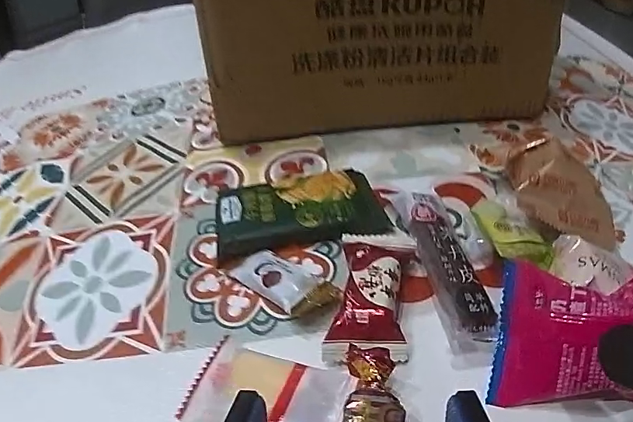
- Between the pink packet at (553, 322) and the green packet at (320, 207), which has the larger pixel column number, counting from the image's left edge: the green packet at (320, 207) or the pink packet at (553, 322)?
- The pink packet.
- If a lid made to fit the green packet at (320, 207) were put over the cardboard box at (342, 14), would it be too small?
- Yes.
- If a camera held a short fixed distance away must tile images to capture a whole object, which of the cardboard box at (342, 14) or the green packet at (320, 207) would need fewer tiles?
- The green packet.
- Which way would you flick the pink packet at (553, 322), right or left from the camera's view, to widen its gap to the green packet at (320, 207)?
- Right.
